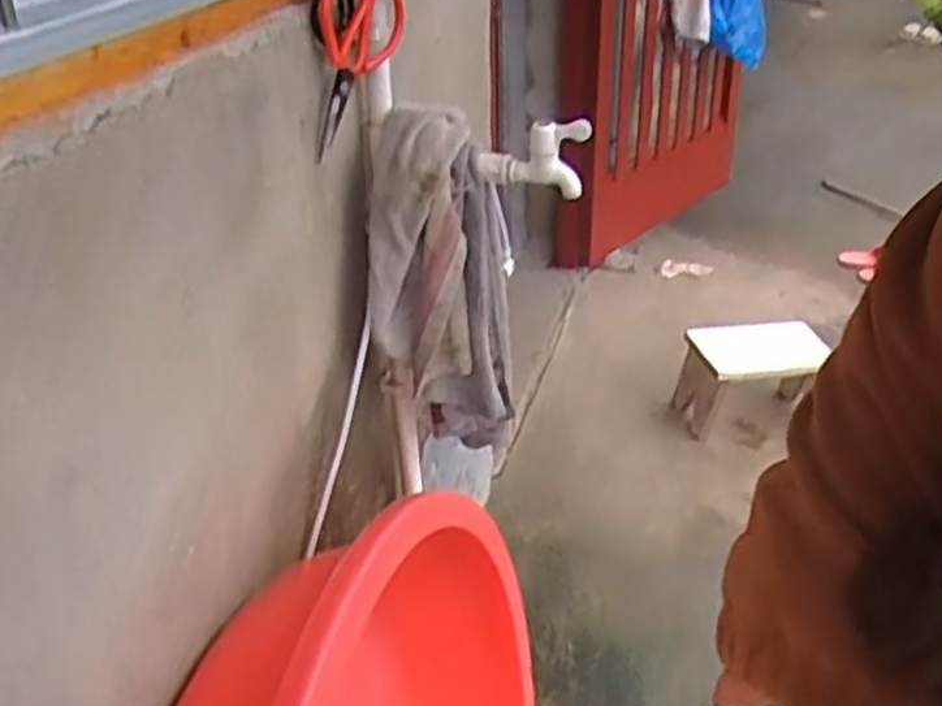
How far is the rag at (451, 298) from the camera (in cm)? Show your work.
Edge pixels: (433, 106), (442, 436)
Actual size ≈ 36.5 cm
Size in the image = sqrt((442 - 433)^2 + (436 - 106)^2) = 330 px
Focal length ≈ 930 px
Distance = focal length * actual size / size in the image = 930 * 36.5 / 330 = 102.9 cm
